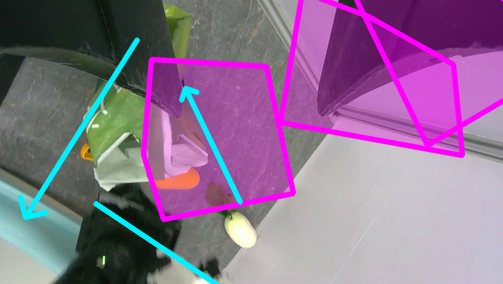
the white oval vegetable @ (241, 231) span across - 58mm.
